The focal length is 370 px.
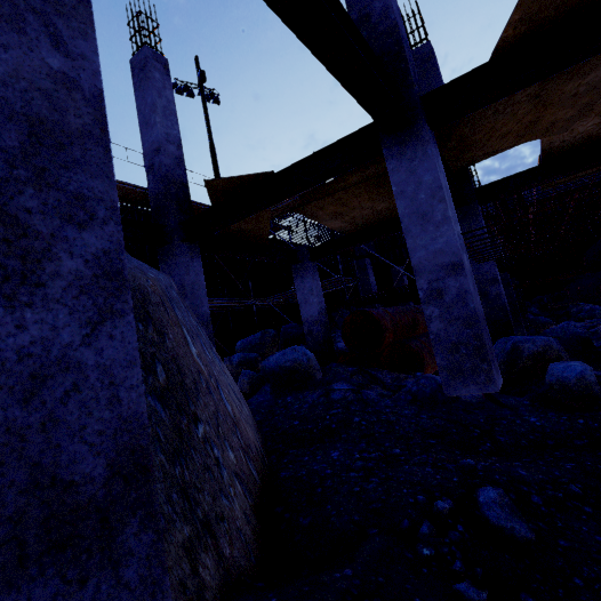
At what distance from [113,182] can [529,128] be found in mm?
7701

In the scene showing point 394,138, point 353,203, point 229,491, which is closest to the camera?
point 229,491

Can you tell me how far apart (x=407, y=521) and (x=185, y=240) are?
20.5 ft

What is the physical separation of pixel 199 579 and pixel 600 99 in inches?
325

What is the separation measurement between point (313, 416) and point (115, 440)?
202 inches

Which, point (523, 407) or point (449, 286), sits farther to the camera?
point (523, 407)

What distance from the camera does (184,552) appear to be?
2264mm

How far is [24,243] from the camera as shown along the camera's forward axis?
55 cm

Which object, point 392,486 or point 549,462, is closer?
point 392,486

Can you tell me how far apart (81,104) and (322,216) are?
8346 millimetres

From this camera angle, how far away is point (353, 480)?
362 cm

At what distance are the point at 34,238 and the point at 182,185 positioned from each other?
25.9 ft

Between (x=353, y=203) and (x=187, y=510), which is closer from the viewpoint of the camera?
(x=187, y=510)

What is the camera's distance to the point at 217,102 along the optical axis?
22.2 metres

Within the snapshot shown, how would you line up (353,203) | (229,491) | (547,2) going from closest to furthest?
1. (229,491)
2. (547,2)
3. (353,203)

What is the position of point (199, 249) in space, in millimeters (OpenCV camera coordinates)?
(-2165, -1107, 7768)

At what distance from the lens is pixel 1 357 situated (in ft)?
1.65

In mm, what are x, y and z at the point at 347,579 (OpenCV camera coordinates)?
(291, 1712, 2318)

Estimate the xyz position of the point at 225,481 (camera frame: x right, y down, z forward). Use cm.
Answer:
(-62, 148, 306)

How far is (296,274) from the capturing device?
38.4ft

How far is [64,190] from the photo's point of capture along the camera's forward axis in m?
0.62

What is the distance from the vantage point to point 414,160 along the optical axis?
472 cm

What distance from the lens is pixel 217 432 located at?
133 inches
